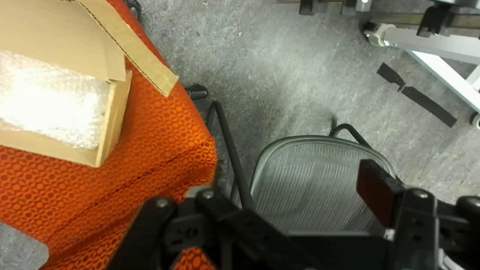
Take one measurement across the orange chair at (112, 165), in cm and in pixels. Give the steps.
True size ≈ 47.1 cm
Endpoints: (19, 229), (196, 109)
Size in the image = √((196 - 19)² + (229 - 109)²) = 214 px
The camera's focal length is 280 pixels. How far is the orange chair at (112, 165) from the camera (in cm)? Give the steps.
Depth = focal length · true size / size in the image = 280 · 47.1 / 214 = 61.6 cm
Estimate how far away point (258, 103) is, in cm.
113.4
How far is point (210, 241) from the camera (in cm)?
11.9
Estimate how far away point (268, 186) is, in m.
0.759
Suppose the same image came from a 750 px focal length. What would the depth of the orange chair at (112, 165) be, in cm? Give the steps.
Depth = focal length · true size / size in the image = 750 · 47.1 / 214 = 165.1 cm
